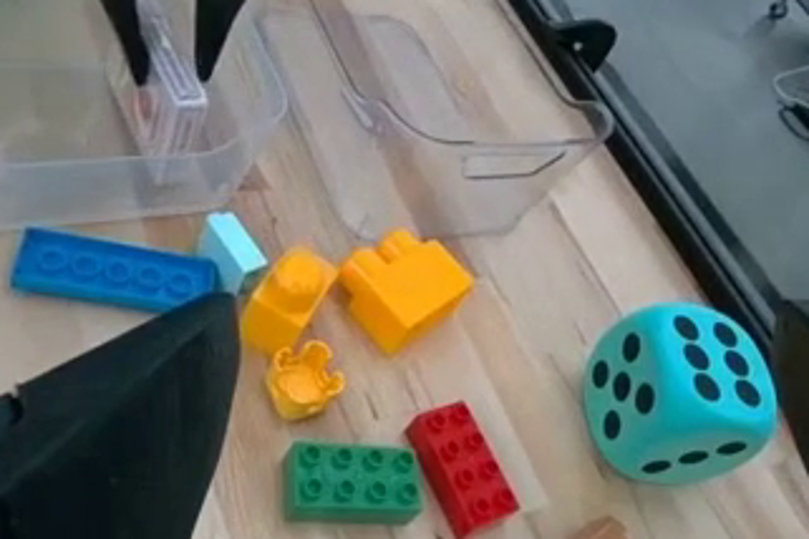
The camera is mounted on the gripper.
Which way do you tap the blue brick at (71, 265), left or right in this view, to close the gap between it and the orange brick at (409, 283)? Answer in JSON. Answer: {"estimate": "right"}
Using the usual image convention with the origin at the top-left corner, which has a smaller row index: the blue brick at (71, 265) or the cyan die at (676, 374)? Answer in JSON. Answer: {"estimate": "the blue brick"}
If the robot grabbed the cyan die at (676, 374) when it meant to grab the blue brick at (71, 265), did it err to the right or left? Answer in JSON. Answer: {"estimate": "right"}
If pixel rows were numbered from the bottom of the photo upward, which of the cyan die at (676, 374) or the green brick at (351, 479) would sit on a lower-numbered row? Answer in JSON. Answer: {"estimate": "the green brick"}
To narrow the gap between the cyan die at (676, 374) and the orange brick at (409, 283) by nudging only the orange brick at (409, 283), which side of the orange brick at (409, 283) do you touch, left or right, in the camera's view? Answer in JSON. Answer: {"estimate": "left"}
